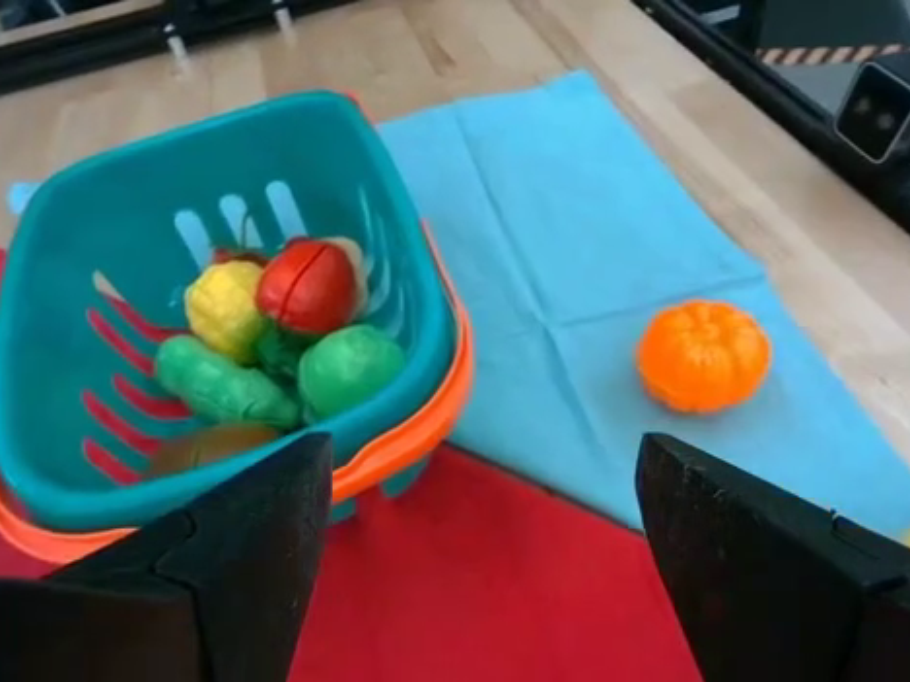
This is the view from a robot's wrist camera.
- Where would the produce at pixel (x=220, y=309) land, top or bottom, once the image is given a quarter-turn counterclockwise?
- bottom
- Suppose the arm on whichever side of the frame is closer handles the basket at pixel (x=273, y=173). Is that the left-side arm?
- yes
- If you guide a person sharing the camera's view toward the produce by clock directions, with 12 straight ahead, is it closer to 9 o'clock or 3 o'clock?
- 9 o'clock
- If each half of the frame held a separate inventory, which half's inventory, left or right, would be missing the orange toy pumpkin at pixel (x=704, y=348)?
- left
